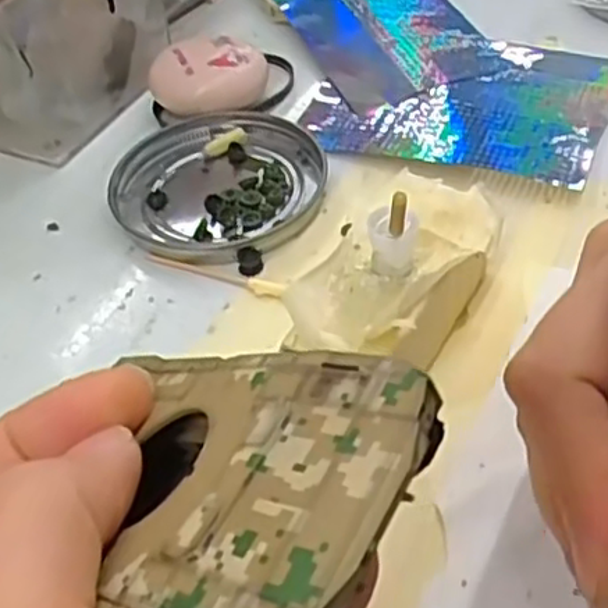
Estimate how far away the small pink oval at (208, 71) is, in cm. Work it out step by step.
Endpoints: (147, 82), (269, 67)
Actual span ≈ 5.2 cm
Span in pixels = √((269 − 147)² + (82 − 67)²) = 123 px
Focal length ≈ 840 px
Depth = focal length × actual span / span in pixels = 840 × 5.2 / 123 = 35.5 cm
